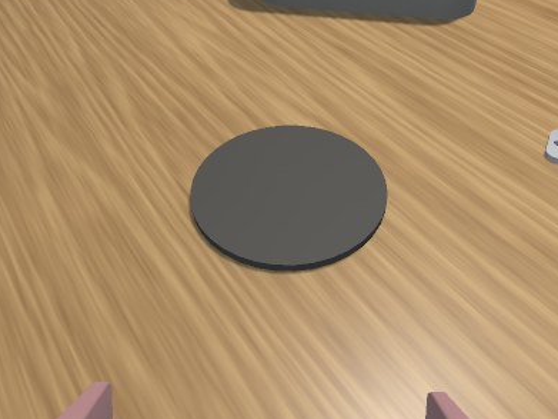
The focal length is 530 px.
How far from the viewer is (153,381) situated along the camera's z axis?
0.180 m

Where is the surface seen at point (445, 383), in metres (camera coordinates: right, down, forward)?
(0.054, 0.056, 0.177)

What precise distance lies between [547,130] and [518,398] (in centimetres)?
14.4

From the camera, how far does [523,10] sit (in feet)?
1.136

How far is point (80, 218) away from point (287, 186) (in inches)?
3.62

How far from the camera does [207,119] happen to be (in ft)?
0.908

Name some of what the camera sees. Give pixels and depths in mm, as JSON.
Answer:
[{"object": "coaster", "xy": [288, 198], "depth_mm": 230}]

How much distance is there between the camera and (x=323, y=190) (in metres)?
0.233

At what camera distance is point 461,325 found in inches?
7.53

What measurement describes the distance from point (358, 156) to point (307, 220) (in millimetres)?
47

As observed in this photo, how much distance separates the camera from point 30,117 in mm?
282

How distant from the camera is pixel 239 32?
0.339m

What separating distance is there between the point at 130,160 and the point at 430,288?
0.490 ft

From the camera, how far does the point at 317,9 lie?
0.357 meters

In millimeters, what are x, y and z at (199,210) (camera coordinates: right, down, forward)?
(-34, 1, 227)
